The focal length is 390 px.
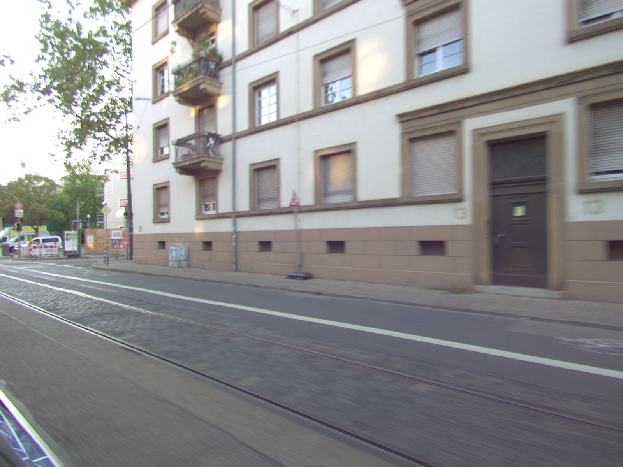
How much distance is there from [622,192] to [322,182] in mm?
8073

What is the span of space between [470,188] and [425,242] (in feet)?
6.31

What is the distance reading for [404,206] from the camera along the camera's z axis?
35.9 ft

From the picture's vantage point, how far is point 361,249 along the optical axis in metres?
11.9

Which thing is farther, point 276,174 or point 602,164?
point 276,174

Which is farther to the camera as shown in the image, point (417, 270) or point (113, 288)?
point (113, 288)

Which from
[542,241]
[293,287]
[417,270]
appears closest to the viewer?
[542,241]

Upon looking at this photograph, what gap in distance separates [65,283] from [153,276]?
3305mm

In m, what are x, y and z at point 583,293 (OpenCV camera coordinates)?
(5.74, 1.23, 8.10)

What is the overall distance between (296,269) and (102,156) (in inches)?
966

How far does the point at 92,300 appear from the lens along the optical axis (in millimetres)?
10152

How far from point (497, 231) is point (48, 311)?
10.4 meters

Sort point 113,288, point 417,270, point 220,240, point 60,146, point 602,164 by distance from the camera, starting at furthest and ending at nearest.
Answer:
1. point 60,146
2. point 220,240
3. point 113,288
4. point 417,270
5. point 602,164

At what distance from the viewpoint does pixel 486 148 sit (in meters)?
9.51

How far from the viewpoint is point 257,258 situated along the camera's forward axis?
50.0 ft

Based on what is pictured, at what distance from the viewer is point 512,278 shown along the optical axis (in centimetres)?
935

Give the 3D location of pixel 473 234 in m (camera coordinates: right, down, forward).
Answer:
(4.03, 0.01, 9.63)

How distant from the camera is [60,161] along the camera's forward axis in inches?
986

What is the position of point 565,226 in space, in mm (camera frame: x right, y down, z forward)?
(5492, -151, 8324)

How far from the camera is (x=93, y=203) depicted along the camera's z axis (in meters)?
70.7

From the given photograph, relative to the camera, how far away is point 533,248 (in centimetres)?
905

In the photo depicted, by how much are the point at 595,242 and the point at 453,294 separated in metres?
3.07

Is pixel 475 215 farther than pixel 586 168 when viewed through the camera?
Yes
